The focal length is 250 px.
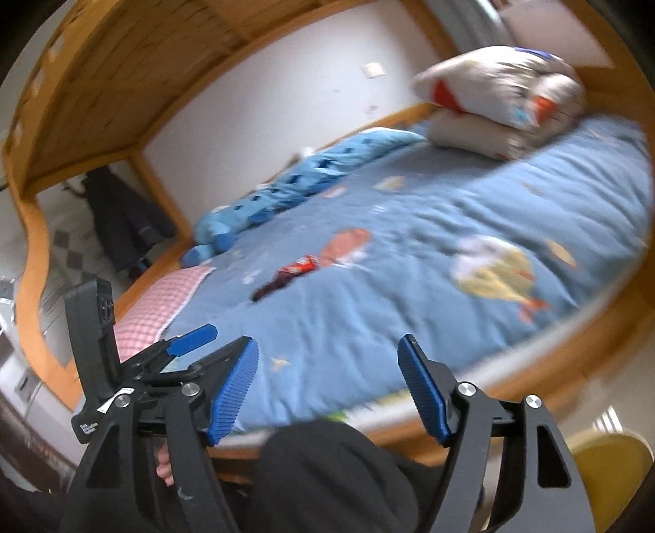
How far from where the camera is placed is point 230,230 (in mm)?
1313

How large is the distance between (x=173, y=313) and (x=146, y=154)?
4.217ft

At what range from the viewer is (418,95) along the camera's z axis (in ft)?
2.398

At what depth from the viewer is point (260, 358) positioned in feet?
1.281

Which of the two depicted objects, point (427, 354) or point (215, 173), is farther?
point (215, 173)

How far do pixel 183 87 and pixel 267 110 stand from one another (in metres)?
0.580

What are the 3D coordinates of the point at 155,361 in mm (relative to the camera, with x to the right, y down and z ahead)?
(-157, 78, 182)

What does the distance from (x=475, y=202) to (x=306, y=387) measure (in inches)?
16.40

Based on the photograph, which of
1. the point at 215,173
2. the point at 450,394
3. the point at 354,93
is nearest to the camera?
the point at 450,394

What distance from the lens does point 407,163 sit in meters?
0.879

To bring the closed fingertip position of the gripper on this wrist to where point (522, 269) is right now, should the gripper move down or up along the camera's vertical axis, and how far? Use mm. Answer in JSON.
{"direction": "up", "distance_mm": 43}

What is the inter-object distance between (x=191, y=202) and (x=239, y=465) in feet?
5.260

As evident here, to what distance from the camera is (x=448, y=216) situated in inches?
16.27

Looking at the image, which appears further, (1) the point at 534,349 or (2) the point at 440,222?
(2) the point at 440,222

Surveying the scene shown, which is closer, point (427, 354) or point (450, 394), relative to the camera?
point (450, 394)

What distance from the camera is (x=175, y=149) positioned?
1277mm

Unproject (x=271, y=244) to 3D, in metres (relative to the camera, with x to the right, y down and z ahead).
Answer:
(-0.208, -0.119, 0.940)

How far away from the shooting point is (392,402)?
258mm

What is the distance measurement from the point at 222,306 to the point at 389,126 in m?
1.253

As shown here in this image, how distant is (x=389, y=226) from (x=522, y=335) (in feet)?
1.183

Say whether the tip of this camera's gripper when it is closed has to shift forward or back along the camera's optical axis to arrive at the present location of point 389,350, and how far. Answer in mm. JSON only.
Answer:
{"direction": "forward", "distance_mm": 158}

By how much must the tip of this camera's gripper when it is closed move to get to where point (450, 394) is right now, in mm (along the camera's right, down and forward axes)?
(41, 4, -57)

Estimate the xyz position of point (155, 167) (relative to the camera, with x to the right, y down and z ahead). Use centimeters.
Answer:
(-118.4, -74.4, 133.0)

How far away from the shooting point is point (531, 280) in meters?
0.224

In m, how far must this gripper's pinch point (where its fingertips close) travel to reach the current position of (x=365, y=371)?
0.179

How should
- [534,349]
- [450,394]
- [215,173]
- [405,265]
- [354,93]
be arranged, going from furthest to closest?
[215,173] → [354,93] → [405,265] → [534,349] → [450,394]

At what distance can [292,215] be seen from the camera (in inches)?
44.76
